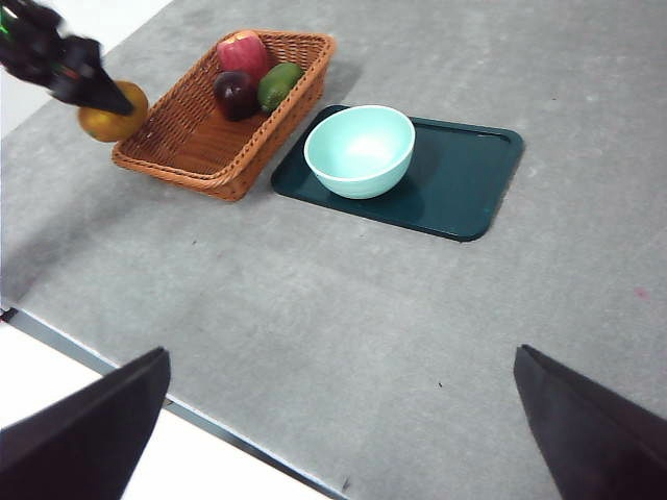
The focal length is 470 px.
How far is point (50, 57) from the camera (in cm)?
45.5
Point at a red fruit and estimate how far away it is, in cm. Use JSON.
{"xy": [243, 50], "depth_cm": 64.8}
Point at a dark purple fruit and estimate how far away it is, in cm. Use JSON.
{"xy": [237, 93], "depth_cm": 61.5}
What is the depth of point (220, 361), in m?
0.445
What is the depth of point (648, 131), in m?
0.508
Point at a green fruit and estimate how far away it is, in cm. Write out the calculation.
Position in the image: (277, 84)
Endpoints: (259, 103), (295, 64)
Span in pixels = sqrt((295 - 259)**2 + (103 - 64)**2) = 53 px
True span ~ 7.1 cm
Depth = focal length * true span / span in pixels = 470 * 7.1 / 53 = 63.0 cm
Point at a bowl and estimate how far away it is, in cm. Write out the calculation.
Position in the image: (359, 151)
Endpoints: (303, 152), (413, 152)
Span in pixels = 413 - 303 = 110 px
True span ~ 11.8 cm
Depth = focal length * true span / span in pixels = 470 * 11.8 / 110 = 50.4 cm
